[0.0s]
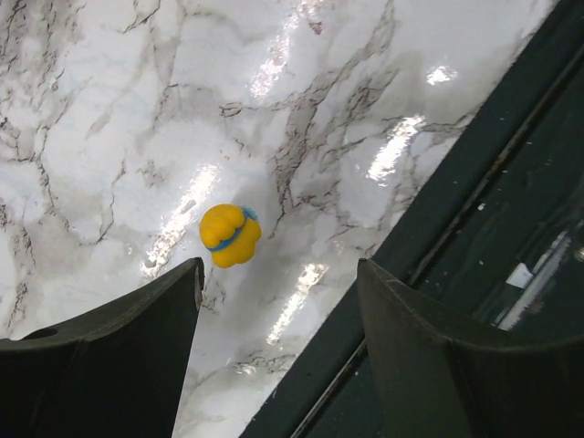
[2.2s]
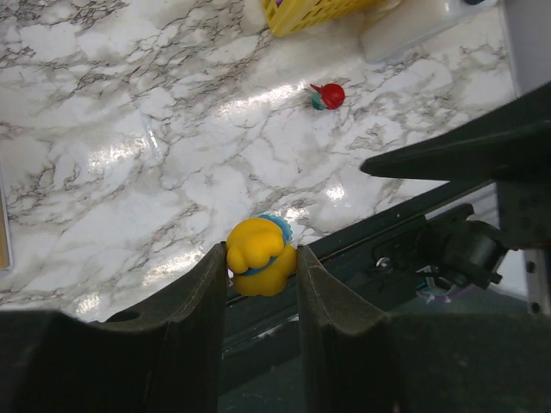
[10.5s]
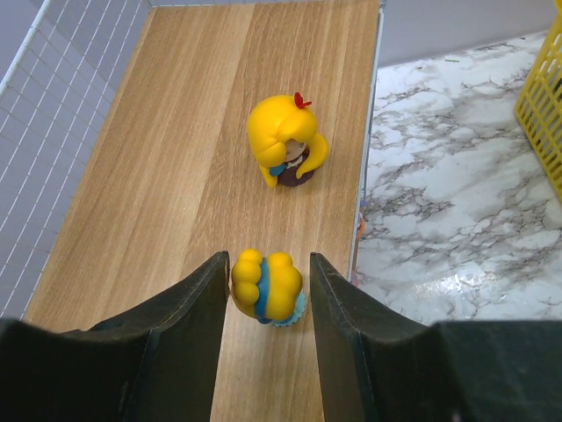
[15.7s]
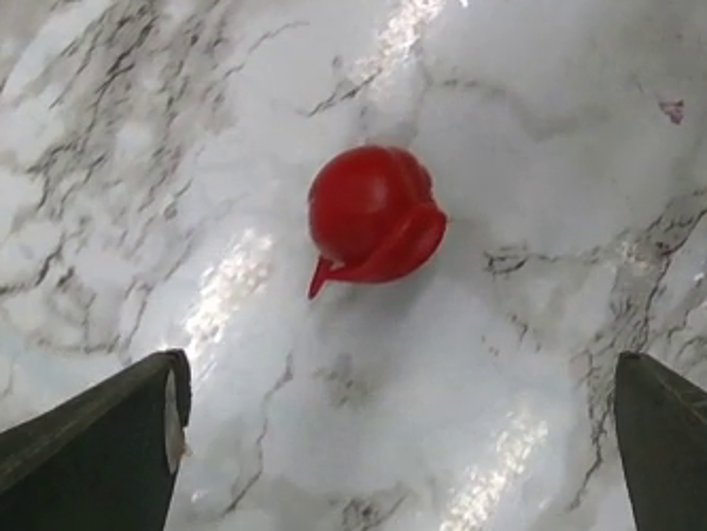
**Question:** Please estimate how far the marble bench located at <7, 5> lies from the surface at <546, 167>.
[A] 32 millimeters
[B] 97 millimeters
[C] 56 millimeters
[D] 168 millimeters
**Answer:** [D] 168 millimeters

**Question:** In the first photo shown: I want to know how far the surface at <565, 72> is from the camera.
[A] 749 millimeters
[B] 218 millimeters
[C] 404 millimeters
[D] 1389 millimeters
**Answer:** [B] 218 millimeters

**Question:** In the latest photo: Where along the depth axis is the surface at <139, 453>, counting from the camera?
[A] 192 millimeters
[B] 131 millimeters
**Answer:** [B] 131 millimeters

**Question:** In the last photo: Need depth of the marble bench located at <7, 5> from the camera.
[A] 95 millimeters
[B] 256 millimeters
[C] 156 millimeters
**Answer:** [B] 256 millimeters

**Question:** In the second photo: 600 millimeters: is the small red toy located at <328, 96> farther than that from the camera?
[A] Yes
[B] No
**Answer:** [B] No

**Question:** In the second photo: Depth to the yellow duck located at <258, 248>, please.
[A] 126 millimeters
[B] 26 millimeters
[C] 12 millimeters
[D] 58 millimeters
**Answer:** [A] 126 millimeters

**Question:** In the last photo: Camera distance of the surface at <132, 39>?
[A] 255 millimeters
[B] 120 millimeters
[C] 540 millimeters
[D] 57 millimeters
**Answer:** [A] 255 millimeters

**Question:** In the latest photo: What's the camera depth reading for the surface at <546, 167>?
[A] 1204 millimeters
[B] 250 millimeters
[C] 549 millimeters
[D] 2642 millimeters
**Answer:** [B] 250 millimeters

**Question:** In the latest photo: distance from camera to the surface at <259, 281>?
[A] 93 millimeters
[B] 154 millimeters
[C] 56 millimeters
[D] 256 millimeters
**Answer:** [D] 256 millimeters

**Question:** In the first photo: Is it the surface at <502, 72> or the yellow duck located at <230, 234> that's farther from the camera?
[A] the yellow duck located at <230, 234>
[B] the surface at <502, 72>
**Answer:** [B] the surface at <502, 72>

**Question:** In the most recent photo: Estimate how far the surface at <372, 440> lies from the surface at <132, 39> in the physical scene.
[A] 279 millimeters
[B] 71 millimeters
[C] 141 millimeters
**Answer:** [C] 141 millimeters

